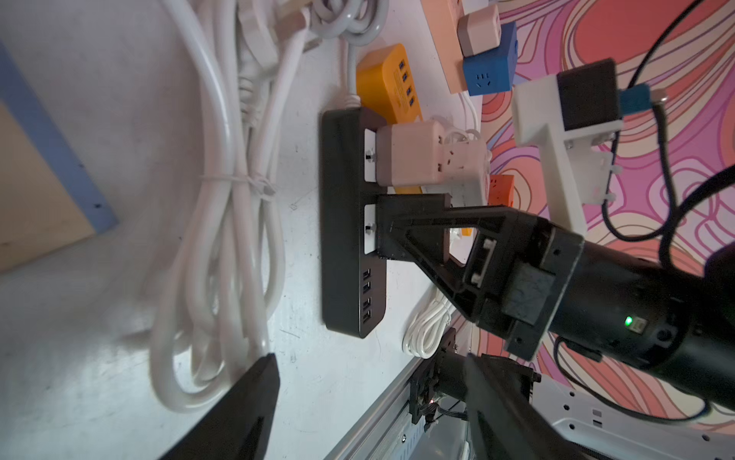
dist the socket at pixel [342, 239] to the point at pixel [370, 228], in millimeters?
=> around 23 mm
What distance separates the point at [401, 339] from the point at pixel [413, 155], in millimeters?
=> around 237 mm
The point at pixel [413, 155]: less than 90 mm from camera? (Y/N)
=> N
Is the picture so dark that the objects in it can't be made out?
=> No, they are clearly visible.
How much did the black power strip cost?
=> The photo can't tell that.
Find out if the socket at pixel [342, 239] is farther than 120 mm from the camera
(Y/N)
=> Y
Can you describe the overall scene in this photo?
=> A black power strip lies on a pale work surface beside a tied bundle of white cable, with several colorful plugs and adapters nearby. A black robotic gripper reaches in from the right, and behind it is a swirling pattern of pink, orange and purple.
